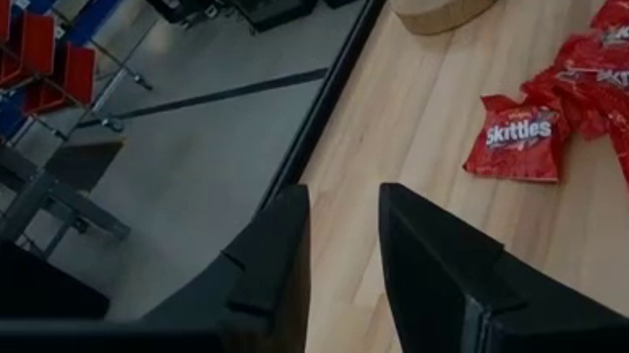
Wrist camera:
width of the red packet seen at <517, 148>: 6.4 centimeters
the red packet seen at <517, 148> depth estimate: 38.9 centimeters
